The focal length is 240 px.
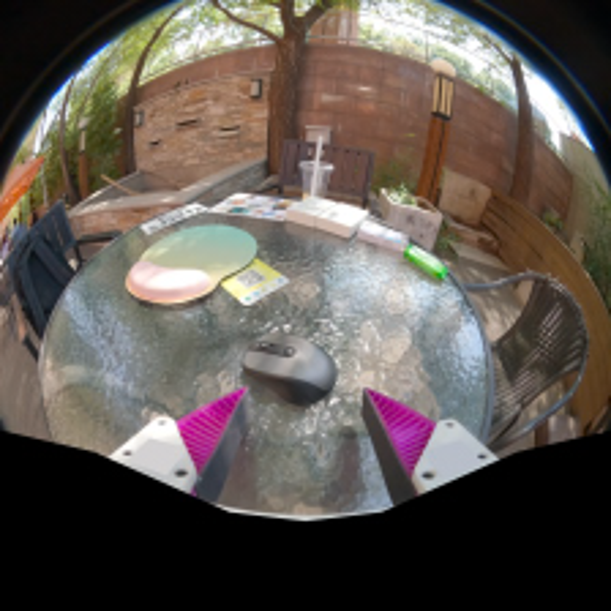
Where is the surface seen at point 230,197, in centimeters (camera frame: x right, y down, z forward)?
(-21.6, -30.7, 61.3)

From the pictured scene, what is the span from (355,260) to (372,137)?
316.8 centimetres

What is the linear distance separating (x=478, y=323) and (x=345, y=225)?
313mm

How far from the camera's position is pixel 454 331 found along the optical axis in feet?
0.970

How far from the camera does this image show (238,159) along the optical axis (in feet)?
9.167

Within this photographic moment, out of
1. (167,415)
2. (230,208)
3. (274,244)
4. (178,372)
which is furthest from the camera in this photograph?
(230,208)

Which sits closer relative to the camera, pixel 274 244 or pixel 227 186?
pixel 274 244

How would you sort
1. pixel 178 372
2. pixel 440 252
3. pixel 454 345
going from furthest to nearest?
pixel 440 252 > pixel 454 345 > pixel 178 372

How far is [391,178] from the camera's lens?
9.500ft

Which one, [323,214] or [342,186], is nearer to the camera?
[323,214]

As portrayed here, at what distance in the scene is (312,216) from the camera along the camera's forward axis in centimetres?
47.8

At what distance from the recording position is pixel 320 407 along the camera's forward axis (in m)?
0.209

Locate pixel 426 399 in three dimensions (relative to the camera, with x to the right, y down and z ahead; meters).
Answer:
(0.130, 0.102, 0.218)

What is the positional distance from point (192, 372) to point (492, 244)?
11.385 feet

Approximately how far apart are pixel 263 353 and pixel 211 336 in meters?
0.078

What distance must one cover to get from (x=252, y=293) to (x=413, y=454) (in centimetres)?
28.3

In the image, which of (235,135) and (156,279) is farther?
(235,135)

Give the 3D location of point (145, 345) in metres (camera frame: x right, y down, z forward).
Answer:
(-0.192, 0.049, 0.237)

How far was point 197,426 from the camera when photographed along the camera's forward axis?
0.314 feet

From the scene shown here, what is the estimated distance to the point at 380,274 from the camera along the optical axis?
382mm

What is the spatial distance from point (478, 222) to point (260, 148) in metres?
3.363

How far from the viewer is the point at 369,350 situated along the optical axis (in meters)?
0.264

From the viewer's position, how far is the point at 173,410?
18.6cm
